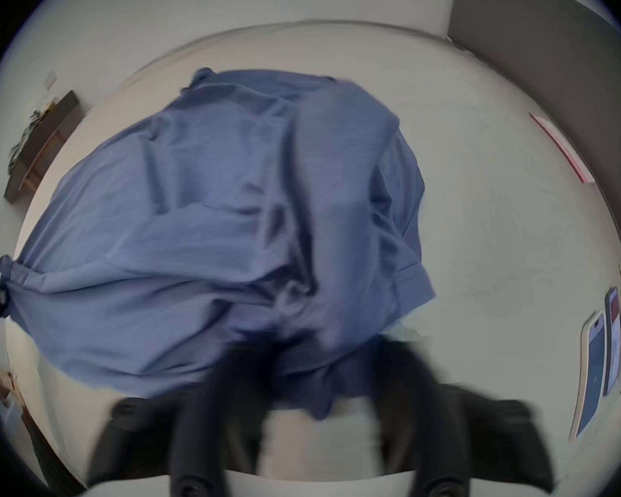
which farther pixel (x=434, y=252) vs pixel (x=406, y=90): pixel (x=406, y=90)
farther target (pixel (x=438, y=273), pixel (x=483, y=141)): pixel (x=483, y=141)
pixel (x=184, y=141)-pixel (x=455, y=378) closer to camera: pixel (x=455, y=378)
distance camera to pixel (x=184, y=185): 15.1cm
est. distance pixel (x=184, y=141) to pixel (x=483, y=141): 33.1cm
